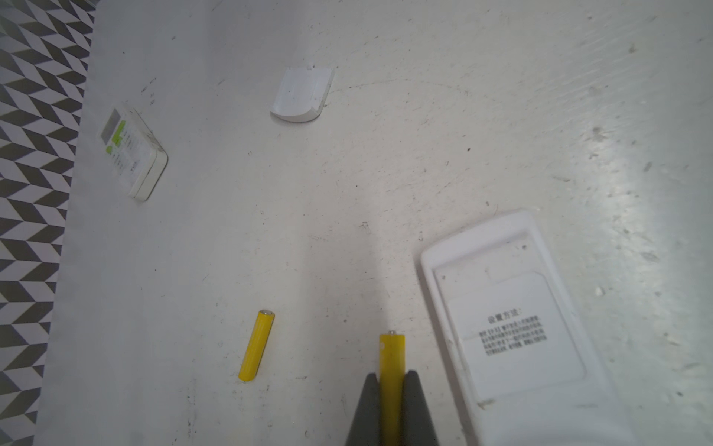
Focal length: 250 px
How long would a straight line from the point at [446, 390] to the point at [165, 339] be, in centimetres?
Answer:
24.5 cm.
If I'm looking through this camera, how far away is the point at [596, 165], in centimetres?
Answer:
11.6 cm.
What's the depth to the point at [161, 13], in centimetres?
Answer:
31.9 cm.
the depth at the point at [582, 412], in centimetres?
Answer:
9.8 cm.
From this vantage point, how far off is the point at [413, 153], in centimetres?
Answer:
15.2 cm.
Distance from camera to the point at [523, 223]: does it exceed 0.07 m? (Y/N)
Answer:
Y.
